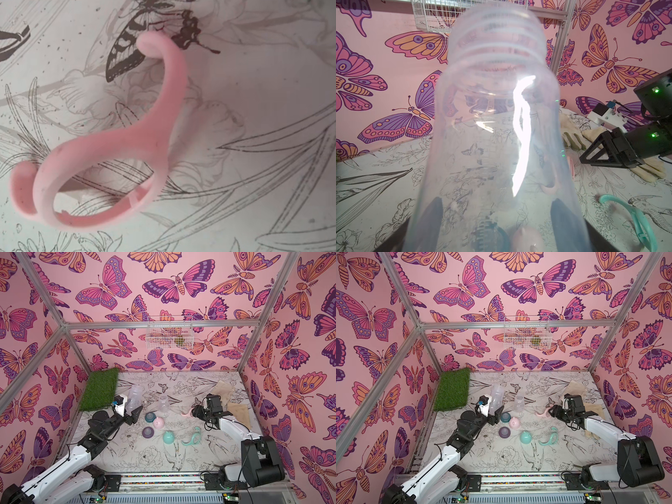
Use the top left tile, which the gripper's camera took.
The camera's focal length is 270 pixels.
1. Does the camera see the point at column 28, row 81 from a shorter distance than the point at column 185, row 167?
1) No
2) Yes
1
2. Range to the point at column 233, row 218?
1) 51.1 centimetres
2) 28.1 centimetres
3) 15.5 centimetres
3
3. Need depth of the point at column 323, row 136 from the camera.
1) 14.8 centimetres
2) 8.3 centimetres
1
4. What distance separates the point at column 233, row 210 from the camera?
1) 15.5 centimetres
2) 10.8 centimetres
1
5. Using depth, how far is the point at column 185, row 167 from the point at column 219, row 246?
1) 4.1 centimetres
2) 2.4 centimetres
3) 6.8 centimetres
1
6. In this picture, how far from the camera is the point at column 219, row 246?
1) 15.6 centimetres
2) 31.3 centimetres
1
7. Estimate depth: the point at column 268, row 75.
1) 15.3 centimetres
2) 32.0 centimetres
1
